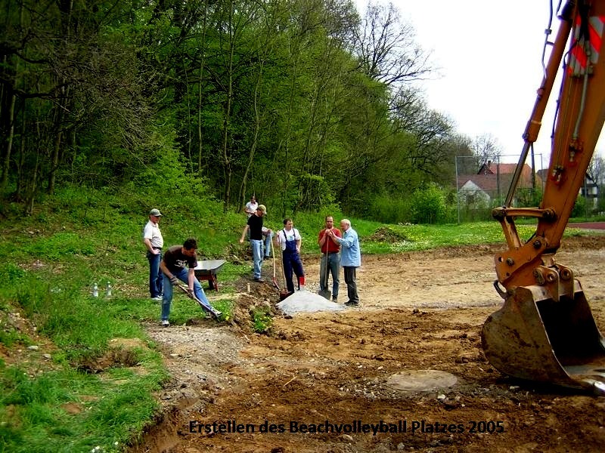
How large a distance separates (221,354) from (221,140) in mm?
17557

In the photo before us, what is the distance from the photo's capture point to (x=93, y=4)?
1605cm

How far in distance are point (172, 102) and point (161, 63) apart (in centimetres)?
181

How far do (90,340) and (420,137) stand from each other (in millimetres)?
39696

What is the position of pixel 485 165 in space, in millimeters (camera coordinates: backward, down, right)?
(-38344, -4197, 12644)

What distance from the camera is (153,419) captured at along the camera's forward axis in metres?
4.88

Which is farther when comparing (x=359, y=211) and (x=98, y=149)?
(x=359, y=211)

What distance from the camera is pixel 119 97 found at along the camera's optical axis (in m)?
11.8

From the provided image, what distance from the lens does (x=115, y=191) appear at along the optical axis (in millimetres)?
18594

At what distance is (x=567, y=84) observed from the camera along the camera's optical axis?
5398 millimetres

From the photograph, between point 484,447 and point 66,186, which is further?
point 66,186

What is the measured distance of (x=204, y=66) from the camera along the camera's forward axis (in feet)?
72.4

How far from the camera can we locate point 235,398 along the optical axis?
5832 mm

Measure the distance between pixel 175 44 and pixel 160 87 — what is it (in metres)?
2.63

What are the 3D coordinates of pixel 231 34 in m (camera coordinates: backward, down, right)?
(-21.72, -7.52, -2.79)

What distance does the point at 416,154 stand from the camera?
144ft

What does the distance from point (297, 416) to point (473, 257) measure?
627 inches

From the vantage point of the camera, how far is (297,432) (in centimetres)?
495

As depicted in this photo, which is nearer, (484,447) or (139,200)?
(484,447)

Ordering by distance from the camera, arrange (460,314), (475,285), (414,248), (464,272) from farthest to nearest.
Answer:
(414,248) → (464,272) → (475,285) → (460,314)

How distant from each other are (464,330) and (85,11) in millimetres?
13994

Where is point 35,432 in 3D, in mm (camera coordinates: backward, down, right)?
(-4137, 1538, -1983)

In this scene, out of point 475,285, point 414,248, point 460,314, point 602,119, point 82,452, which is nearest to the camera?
point 82,452
